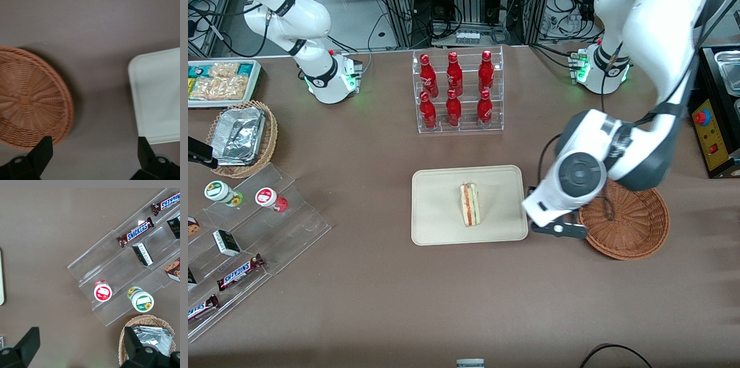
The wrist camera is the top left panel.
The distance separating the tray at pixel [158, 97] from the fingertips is 27.2 centimetres.
